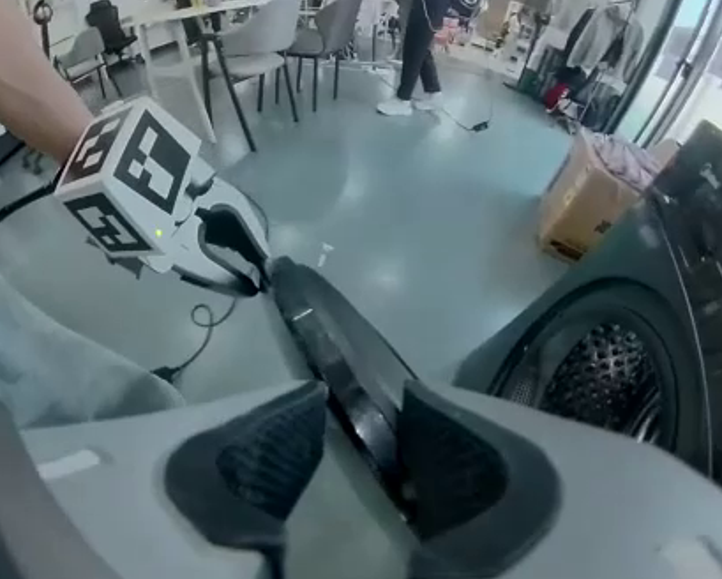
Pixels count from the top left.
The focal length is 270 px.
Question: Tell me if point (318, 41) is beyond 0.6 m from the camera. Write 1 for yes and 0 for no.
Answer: 1

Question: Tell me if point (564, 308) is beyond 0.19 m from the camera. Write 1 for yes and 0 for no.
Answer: 1

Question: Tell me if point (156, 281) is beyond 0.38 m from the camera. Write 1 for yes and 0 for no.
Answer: 1

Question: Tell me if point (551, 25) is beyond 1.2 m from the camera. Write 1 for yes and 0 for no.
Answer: 1

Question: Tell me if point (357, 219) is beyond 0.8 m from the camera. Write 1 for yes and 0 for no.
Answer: 1

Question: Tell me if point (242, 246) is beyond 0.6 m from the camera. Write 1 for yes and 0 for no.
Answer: 0

